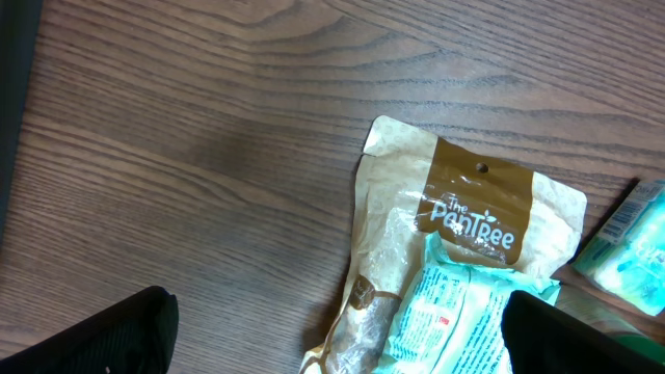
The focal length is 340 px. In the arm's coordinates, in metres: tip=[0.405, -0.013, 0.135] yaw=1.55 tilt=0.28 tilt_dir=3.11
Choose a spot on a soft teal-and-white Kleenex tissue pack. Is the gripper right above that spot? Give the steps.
Soft teal-and-white Kleenex tissue pack: at (619, 261)
Where the gripper would land: (332, 201)
Gap right in the image ≈ 0.183 m
Gap up in the image ≈ -0.031 m
Image right, in the arm's axes = (cos(yaw), sin(yaw)) = (cos(1.55), sin(1.55)) = (0.021, 1.000)
Image up, in the arm's axes = (-sin(yaw), cos(yaw)) = (-1.000, 0.021)
Move = gap right * image right + gap up * image up = 0.183 * (0.021, 1.000) + (-0.031) * (-1.000, 0.021) = (0.035, 0.182) m
New position = tip + move = (0.405, -0.013) + (0.035, 0.182) = (0.440, 0.169) m
Distance to move = sqrt(0.035^2 + 0.182^2) = 0.185 m
Lined up (within 0.02 m)? 0.185 >= 0.02, so no
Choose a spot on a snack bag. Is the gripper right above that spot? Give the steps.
Snack bag: at (504, 214)
Where the gripper would land: (332, 201)
Gap right in the image ≈ 0.108 m
Gap up in the image ≈ -0.002 m
Image right, in the arm's axes = (cos(yaw), sin(yaw)) = (cos(1.55), sin(1.55)) = (0.021, 1.000)
Image up, in the arm's axes = (-sin(yaw), cos(yaw)) = (-1.000, 0.021)
Move = gap right * image right + gap up * image up = 0.108 * (0.021, 1.000) + (-0.002) * (-1.000, 0.021) = (0.004, 0.108) m
New position = tip + move = (0.405, -0.013) + (0.004, 0.108) = (0.409, 0.095) m
Distance to move = sqrt(0.004^2 + 0.108^2) = 0.108 m
Lined up (within 0.02 m)? 0.108 >= 0.02, so no
